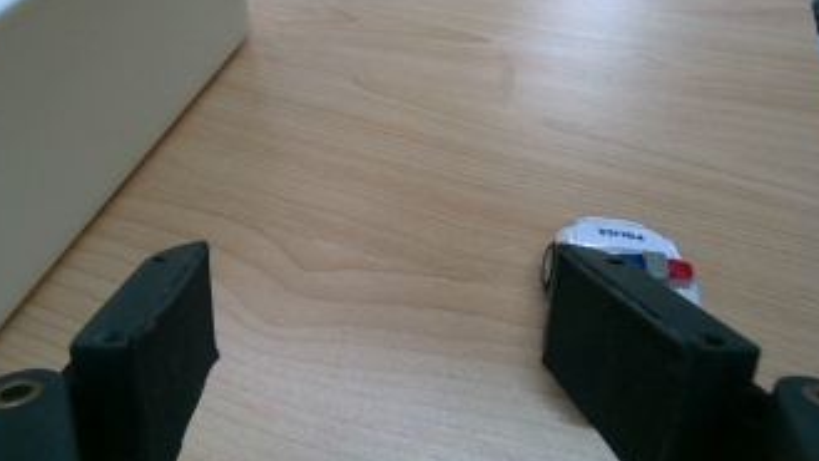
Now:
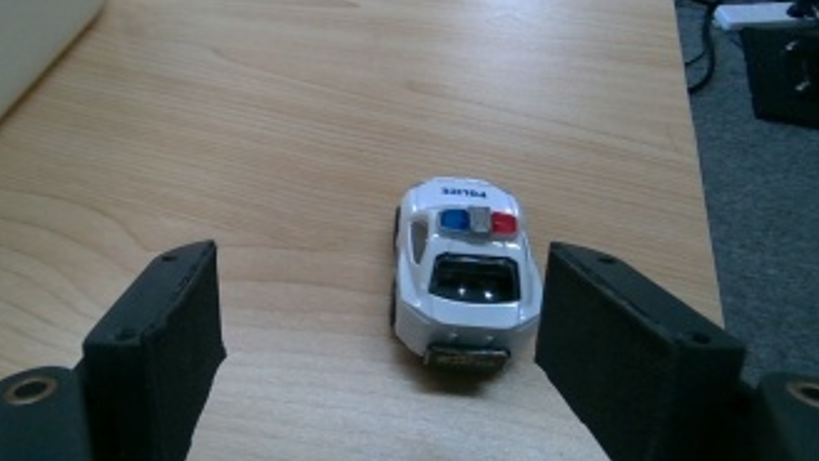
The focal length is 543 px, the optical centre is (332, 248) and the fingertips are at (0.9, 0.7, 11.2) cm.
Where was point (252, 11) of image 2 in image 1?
[387, 43]
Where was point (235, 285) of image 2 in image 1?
[390, 309]
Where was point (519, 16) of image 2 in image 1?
[652, 55]
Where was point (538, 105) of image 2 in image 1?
[680, 148]
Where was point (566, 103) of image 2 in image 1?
[709, 146]
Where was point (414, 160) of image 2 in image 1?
[557, 197]
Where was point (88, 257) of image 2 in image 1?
[249, 273]
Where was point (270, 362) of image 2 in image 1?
[428, 386]
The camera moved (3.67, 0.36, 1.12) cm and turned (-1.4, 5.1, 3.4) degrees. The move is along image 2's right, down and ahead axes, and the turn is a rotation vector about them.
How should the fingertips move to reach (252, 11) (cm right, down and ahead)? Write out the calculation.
In image 1: (387, 43)
Lens distortion: small
Corrected for the turn = (387, 43) rotated by (1.4, -5.1, -3.4) degrees = (326, 27)
Parallax in x = 326 − 252 = 74 px
Pixels from centre = 326 − 332 = -6 px
Depth = (focal length × move right − pixels from centre × move ahead) ÷ parallax = (543 × 3.67 − (-6) × 1.12) ÷ 74 = (1992.81 − (-6.72)) ÷ 74 = 1999.53 ÷ 74 = 27.0 cm
Right of the camera = (x − centre x) × depth ÷ focal length = (252 − 332) × 27.0 ÷ 543 = -4.0 cm
Down from the camera = (y − centre y) × depth ÷ focal length = (11 − 248) × 27.0 ÷ 543 = -11.8 cm
From the fingertips = (right, down, depth) − fingertips = (-4.0, -11.8, 27.0) − (0.9, 0.7, 11.2) = (-4.9, -12.5, 15.8) cm
Between the fingers? no
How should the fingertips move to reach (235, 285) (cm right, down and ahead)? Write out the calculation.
In image 1: (390, 309)
Lens distortion: small
Corrected for the turn = (390, 309) rotated by (1.4, -5.1, -3.4) degrees = (344, 293)
Parallax in x = 344 − 235 = 109 px
Pixels from centre = 344 − 332 = 12 px
Depth = (focal length × move right − pixels from centre × move ahead) ÷ parallax = (543 × 3.67 − 12 × 1.12) ÷ 109 = (1992.81 − 13.44) ÷ 109 = 1979.37 ÷ 109 = 18.2 cm
Right of the camera = (x − centre x) × depth ÷ focal length = (235 − 332) × 18.2 ÷ 543 = -3.3 cm
Down from the camera = (y − centre y) × depth ÷ focal length = (285 − 248) × 18.2 ÷ 543 = 1.2 cm
From the fingertips = (right, down, depth) − fingertips = (-3.3, 1.2, 18.2) − (0.9, 0.7, 11.2) = (-4.2, 0.5, 7.0) cm
Between the fingers? no
